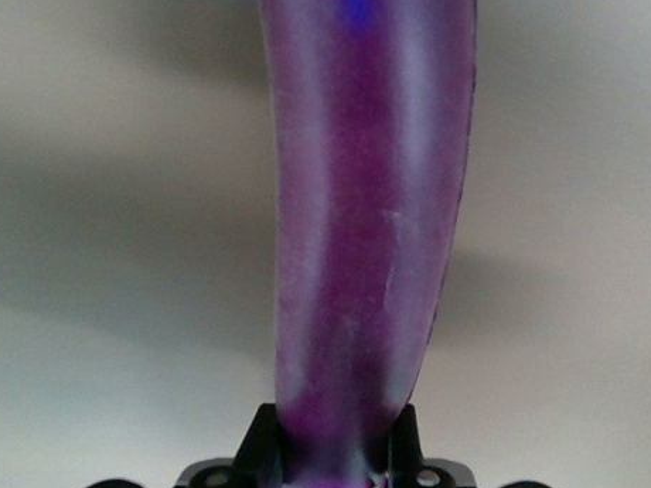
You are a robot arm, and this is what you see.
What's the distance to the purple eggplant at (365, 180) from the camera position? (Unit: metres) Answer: about 0.097 m
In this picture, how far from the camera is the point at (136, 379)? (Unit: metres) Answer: about 0.209 m
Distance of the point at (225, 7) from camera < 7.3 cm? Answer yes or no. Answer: no
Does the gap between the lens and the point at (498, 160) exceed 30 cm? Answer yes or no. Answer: no
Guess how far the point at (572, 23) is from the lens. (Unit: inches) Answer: about 5.3 in
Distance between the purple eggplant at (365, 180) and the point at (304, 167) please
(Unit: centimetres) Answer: about 1.2 cm
